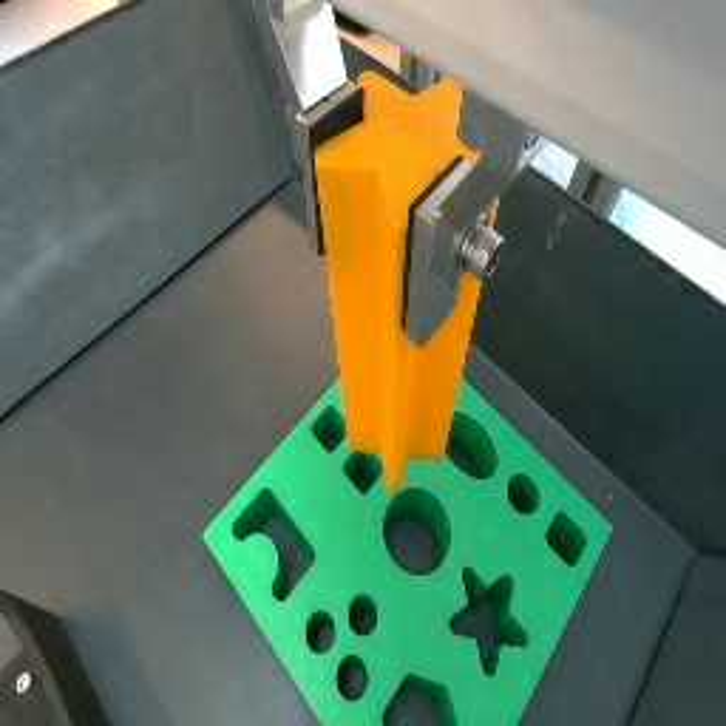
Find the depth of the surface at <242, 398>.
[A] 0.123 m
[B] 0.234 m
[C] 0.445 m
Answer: C
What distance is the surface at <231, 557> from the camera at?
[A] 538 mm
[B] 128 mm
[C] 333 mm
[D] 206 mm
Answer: C
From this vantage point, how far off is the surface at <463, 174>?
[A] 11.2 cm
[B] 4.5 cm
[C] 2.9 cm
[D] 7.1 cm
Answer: A
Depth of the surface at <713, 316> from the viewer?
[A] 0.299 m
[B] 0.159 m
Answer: A
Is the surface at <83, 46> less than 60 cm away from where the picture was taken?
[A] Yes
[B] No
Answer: A
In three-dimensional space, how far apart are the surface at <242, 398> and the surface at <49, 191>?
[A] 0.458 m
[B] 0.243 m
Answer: B
